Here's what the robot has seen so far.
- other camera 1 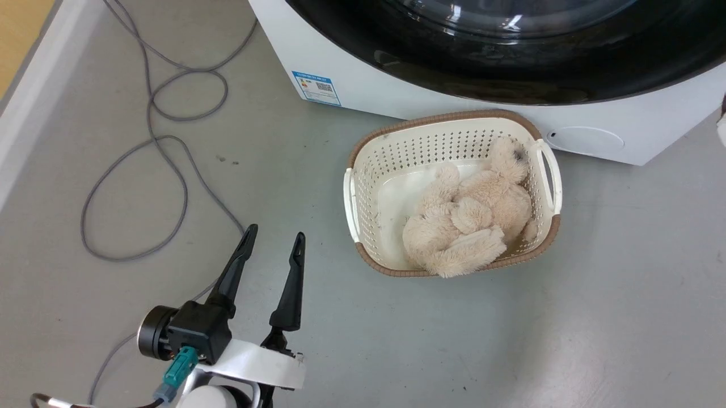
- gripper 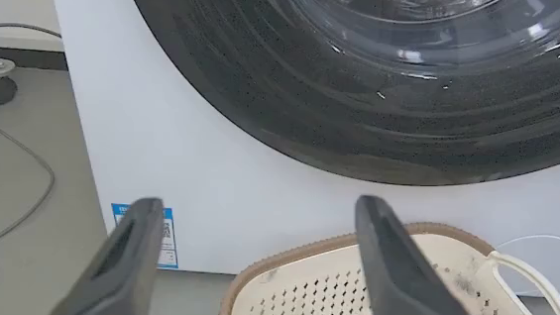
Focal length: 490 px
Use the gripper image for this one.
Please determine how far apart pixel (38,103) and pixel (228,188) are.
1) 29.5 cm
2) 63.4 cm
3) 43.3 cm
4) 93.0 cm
2
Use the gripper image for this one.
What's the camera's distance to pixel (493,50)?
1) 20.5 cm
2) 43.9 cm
2
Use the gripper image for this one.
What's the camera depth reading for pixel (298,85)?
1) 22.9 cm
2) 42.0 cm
2
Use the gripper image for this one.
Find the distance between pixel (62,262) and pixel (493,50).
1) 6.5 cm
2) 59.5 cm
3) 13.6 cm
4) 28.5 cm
2
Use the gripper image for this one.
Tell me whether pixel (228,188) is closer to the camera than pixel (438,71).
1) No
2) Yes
1
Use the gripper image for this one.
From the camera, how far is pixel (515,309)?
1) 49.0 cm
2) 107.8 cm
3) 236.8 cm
1
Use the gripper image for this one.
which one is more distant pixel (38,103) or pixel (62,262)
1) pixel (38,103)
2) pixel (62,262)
1
